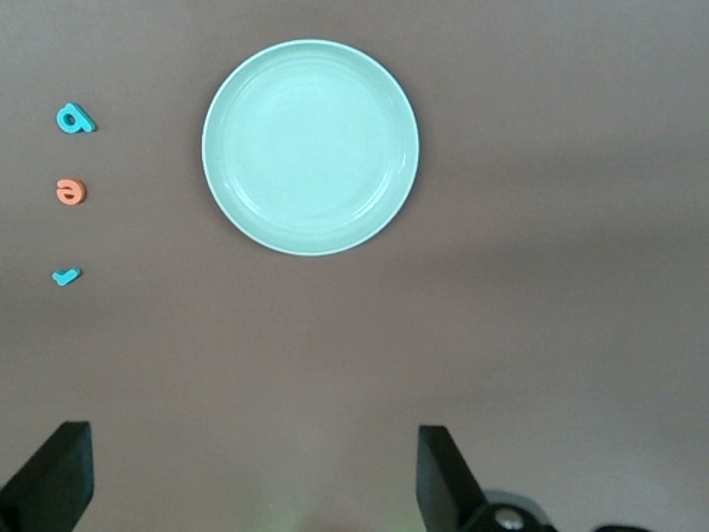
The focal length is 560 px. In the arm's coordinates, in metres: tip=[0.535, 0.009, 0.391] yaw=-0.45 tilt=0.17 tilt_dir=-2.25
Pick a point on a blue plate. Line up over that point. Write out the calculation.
Blue plate: pixel (311, 129)
Where the gripper would land: (297, 184)
Gap right in the picture ≈ 0.014 m
Gap up in the picture ≈ 0.052 m
Picture right, in the arm's axes = (cos(yaw), sin(yaw)) = (cos(-0.45), sin(-0.45)) = (0.900, -0.435)
Picture up, in the arm's axes = (-sin(yaw), cos(yaw)) = (0.435, 0.900)
Move = gap right × picture right + gap up × picture up = 0.014 × (0.900, -0.435) + 0.052 × (0.435, 0.900) = (0.035, 0.041) m
Target = tip + move = (0.535, 0.009) + (0.035, 0.041) = (0.570, 0.050) m
Length of the move = √(0.035² + 0.041²) = 0.054 m
Lined up before the move (within 0.02 m)? 0.054 ≥ 0.02, so no
